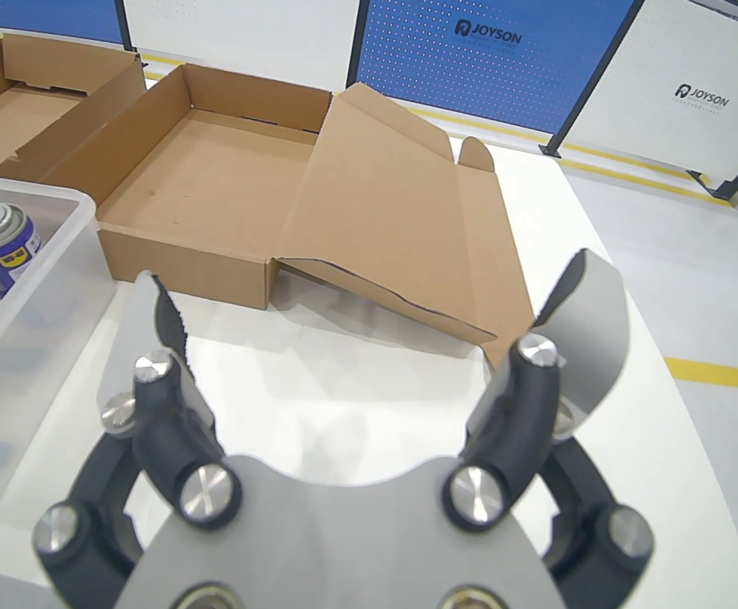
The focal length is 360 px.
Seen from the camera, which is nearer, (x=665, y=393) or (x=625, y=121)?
(x=665, y=393)

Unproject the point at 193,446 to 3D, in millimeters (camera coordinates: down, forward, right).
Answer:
(28, 71, -34)

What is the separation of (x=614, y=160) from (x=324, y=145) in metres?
2.762

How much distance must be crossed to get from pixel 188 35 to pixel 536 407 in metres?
2.695

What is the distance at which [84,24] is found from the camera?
5.925 ft

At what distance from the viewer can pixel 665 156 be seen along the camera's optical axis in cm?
227.0

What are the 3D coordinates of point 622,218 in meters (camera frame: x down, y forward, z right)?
(-0.467, 1.943, 1.397)

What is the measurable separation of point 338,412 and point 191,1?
8.294ft

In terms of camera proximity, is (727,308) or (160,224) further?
(727,308)

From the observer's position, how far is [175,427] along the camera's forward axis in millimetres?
73

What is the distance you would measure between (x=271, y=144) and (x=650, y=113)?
2.636 metres

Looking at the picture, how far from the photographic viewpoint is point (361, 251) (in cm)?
31.7

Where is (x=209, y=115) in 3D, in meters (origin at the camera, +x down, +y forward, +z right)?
(-0.270, 0.464, -0.229)

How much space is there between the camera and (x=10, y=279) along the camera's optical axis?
0.214 metres

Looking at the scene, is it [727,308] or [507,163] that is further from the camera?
[727,308]

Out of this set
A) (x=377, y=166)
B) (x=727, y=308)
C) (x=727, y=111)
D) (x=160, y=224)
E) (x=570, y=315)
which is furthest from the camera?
(x=727, y=111)

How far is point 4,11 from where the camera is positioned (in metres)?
1.723

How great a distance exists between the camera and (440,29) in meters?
1.798

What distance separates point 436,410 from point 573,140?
2609 mm

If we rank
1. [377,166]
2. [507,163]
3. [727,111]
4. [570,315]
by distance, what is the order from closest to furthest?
[570,315] → [377,166] → [507,163] → [727,111]

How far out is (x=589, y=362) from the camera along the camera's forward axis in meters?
0.087

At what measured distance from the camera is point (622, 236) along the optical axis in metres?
1.840

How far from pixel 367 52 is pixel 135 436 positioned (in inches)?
94.22
